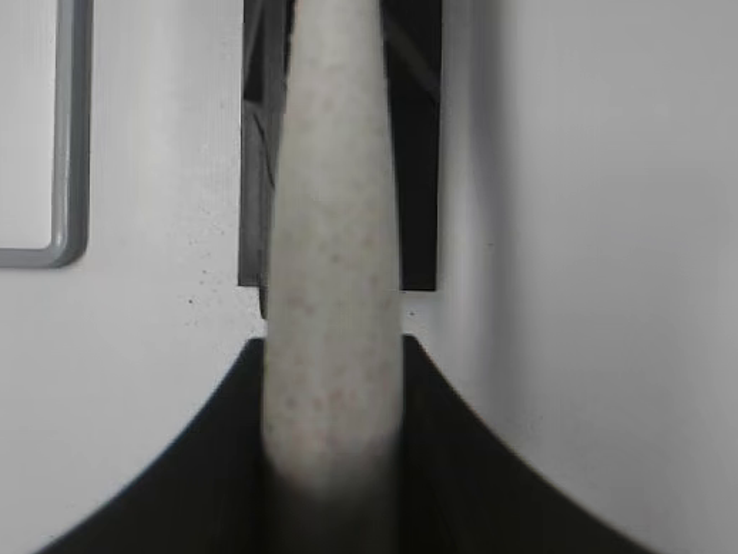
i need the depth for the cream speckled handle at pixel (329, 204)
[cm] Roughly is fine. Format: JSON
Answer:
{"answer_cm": 8}
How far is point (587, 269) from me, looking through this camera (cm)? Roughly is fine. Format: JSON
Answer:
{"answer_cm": 27}
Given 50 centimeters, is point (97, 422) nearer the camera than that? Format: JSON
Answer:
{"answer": true}
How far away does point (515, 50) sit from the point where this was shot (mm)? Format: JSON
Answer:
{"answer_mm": 268}
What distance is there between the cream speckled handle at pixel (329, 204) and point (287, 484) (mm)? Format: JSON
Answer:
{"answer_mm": 31}
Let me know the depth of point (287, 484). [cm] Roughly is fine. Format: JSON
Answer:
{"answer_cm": 8}
